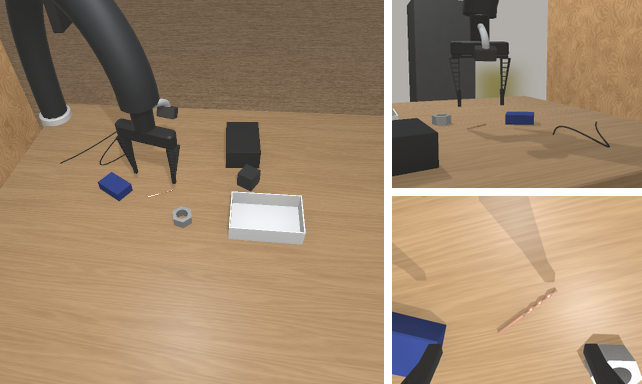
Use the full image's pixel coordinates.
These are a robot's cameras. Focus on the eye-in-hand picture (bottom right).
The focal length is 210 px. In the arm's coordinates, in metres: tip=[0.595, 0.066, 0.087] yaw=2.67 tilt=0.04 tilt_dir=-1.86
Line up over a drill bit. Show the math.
Drill bit: pixel (523, 314)
Going straight down, the gripper lands at: (514, 309)
Gap right in the image ~ 0.009 m
Gap up in the image ~ -0.004 m
Image right, in the arm's axes = (cos(yaw), sin(yaw)) = (cos(2.67), sin(2.67)) = (-0.891, 0.454)
Image up, in the arm's axes = (-sin(yaw), cos(yaw)) = (-0.454, -0.891)
Move = gap right * image right + gap up * image up = 0.009 * (-0.891, 0.454) + (-0.004) * (-0.454, -0.891) = (-0.006, 0.008) m
Target = tip + move = (0.595, 0.066) + (-0.006, 0.008) = (0.589, 0.074) m
Length of the move = sqrt((-0.006)**2 + 0.008**2) = 0.010 m
Lined up already (within 0.02 m)? 0.010 < 0.02, so yes
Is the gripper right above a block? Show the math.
Block: pixel (412, 341)
Going straight down, the gripper lands at: (514, 309)
Gap right in the image ~ -0.075 m
Gap up in the image ~ -0.014 m
Image right, in the arm's axes = (cos(yaw), sin(yaw)) = (cos(2.67), sin(2.67)) = (-0.891, 0.454)
Image up, in the arm's axes = (-sin(yaw), cos(yaw)) = (-0.454, -0.891)
Move = gap right * image right + gap up * image up = -0.075 * (-0.891, 0.454) + (-0.014) * (-0.454, -0.891) = (0.073, -0.022) m
Target = tip + move = (0.595, 0.066) + (0.073, -0.022) = (0.668, 0.044) m
Length of the move = sqrt(0.073**2 + (-0.022)**2) = 0.076 m
Lined up (within 0.02 m)? 0.076 >= 0.02, so no
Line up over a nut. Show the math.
Nut: pixel (619, 360)
Going straight down, the gripper lands at: (514, 309)
Gap right in the image ~ 0.086 m
Gap up in the image ~ -0.036 m
Image right, in the arm's axes = (cos(yaw), sin(yaw)) = (cos(2.67), sin(2.67)) = (-0.891, 0.454)
Image up, in the arm's axes = (-sin(yaw), cos(yaw)) = (-0.454, -0.891)
Move = gap right * image right + gap up * image up = 0.086 * (-0.891, 0.454) + (-0.036) * (-0.454, -0.891) = (-0.060, 0.071) m
Target = tip + move = (0.595, 0.066) + (-0.060, 0.071) = (0.535, 0.137) m
Length of the move = sqrt((-0.060)**2 + 0.071**2) = 0.093 m
Lined up already (within 0.02 m)? 0.093 >= 0.02, so no
